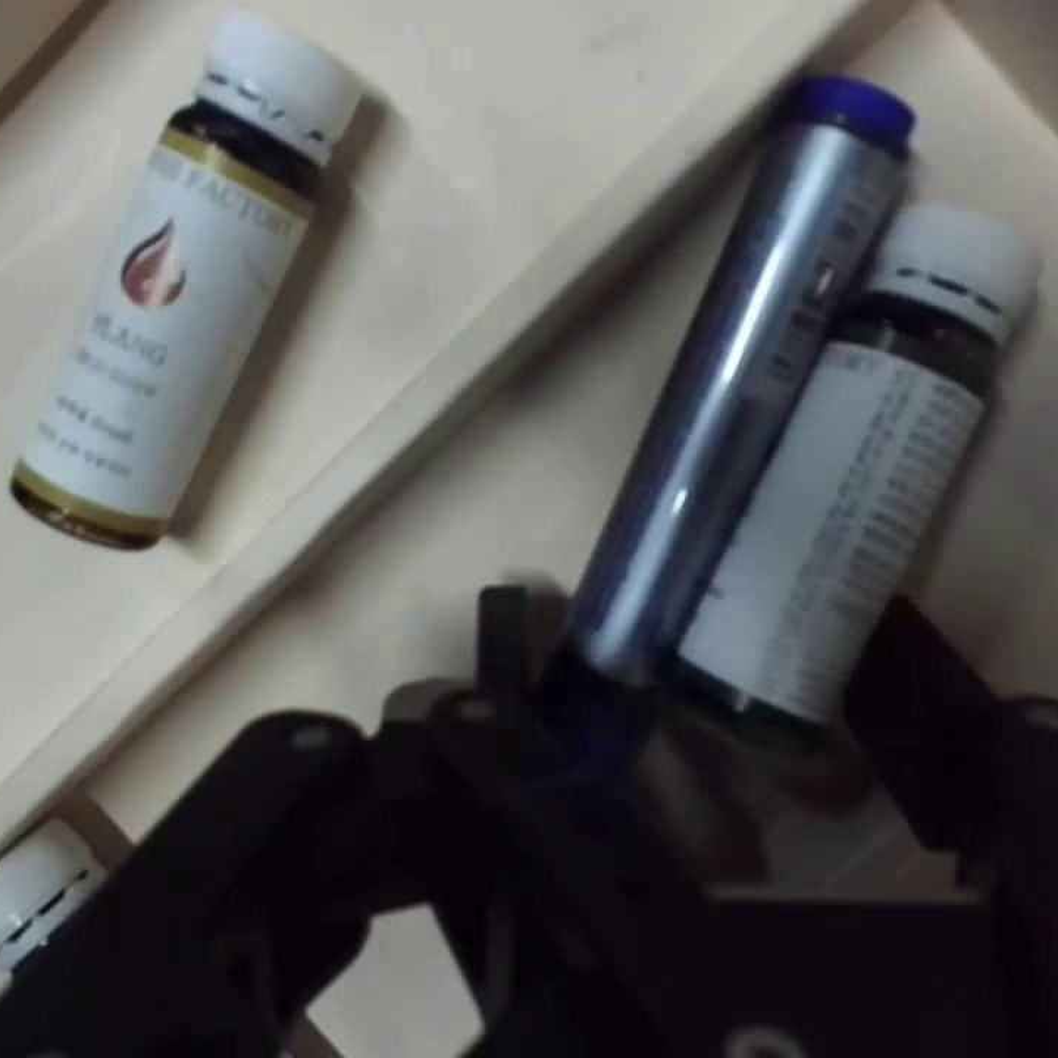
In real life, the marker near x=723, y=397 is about 90 mm long.
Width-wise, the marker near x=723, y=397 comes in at 18 mm.
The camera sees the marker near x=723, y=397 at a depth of 153 mm.
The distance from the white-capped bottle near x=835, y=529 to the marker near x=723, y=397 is 24 mm.
